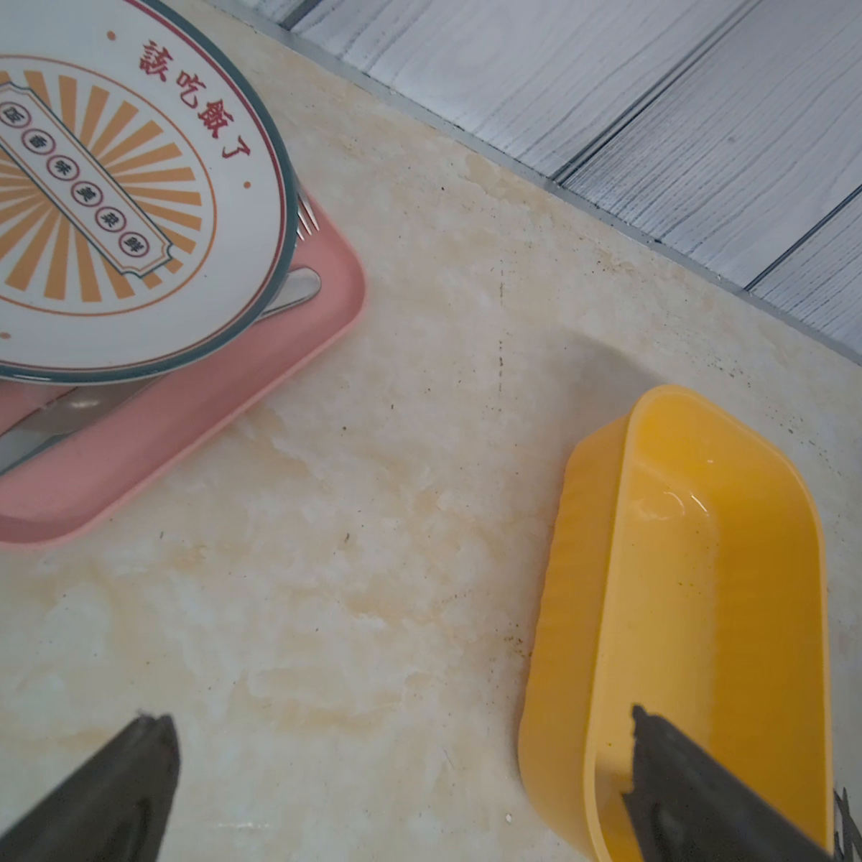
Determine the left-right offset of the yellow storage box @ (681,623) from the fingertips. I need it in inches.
Right by 7.8 inches.
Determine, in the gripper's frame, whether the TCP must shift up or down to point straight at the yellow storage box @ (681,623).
Down.
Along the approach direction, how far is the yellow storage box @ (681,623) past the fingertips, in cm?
17.5 centimetres.
